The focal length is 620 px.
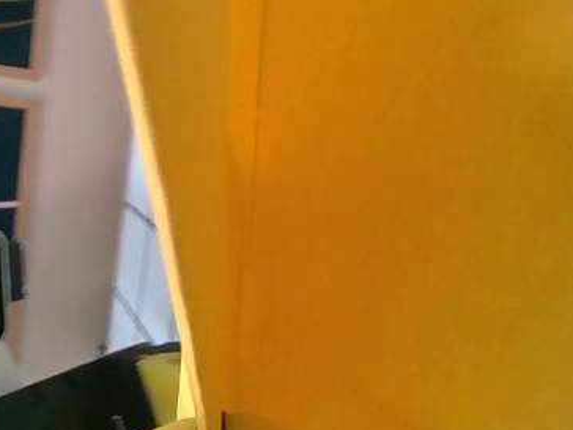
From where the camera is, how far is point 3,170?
0.66m

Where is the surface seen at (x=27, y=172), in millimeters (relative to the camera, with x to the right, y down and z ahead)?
(-291, -48, 669)

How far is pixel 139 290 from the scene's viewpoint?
603mm

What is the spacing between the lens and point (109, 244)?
0.72 metres

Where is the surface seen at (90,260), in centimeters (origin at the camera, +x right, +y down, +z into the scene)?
(-23.3, 5.4, 71.6)

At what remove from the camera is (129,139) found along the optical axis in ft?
2.31

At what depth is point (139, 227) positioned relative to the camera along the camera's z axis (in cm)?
61.7

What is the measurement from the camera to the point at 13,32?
0.64 meters

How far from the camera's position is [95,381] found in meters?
0.23

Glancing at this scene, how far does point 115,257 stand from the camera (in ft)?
2.38

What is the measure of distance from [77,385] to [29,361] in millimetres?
555

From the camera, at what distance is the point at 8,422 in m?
0.20

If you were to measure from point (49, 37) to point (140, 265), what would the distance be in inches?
10.76

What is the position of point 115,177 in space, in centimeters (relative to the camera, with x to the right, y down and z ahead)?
(-19.9, -4.4, 70.6)
